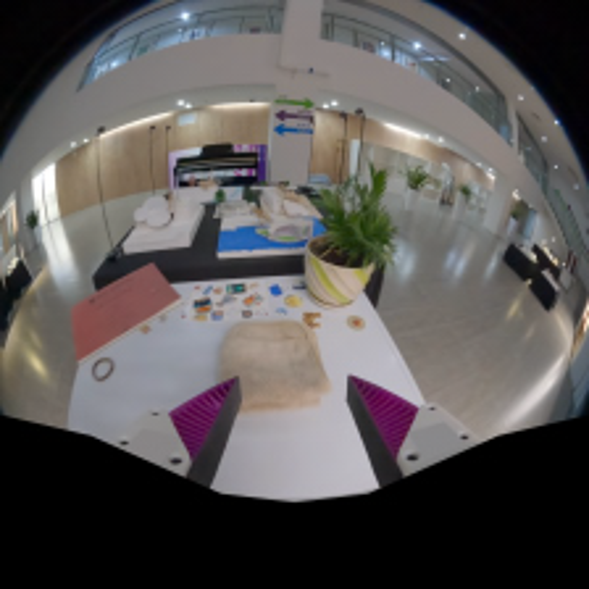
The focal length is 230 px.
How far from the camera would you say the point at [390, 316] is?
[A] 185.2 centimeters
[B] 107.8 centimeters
[A]
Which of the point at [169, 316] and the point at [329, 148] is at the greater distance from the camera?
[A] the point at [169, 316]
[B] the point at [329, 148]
[B]
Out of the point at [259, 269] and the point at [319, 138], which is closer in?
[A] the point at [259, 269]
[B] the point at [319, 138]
[A]
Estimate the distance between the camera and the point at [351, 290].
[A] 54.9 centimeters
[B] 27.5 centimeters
[A]
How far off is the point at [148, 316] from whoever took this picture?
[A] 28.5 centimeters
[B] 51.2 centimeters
[B]
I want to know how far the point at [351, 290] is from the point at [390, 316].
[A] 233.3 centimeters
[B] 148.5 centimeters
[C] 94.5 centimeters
[B]
